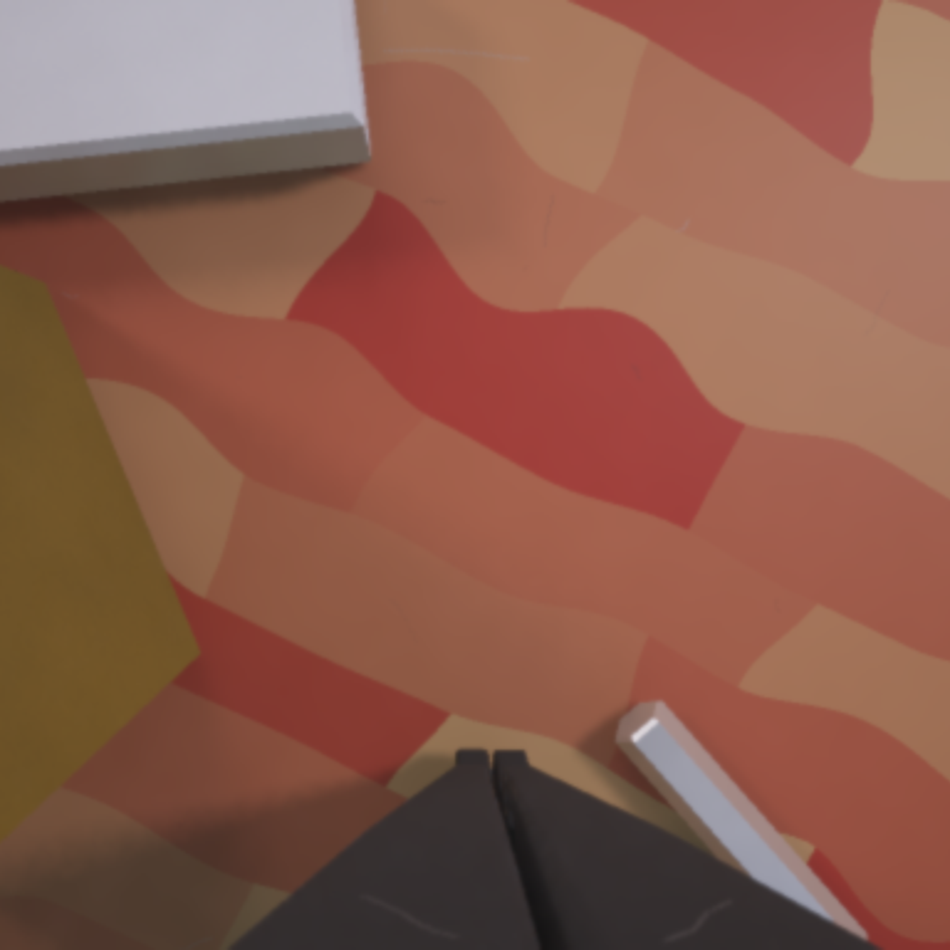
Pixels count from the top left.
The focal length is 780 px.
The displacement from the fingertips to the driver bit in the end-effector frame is 36 mm to the right, 1 mm down and 3 mm back.
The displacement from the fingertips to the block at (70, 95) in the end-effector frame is 59 mm to the left, 103 mm up and 12 mm back.
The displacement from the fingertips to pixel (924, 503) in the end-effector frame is 71 mm to the right, 46 mm up and 5 mm forward.
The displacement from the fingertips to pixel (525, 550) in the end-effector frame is 6 mm to the right, 38 mm up and 6 mm forward.
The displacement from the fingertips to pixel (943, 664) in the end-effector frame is 75 mm to the right, 19 mm up and 6 mm forward.
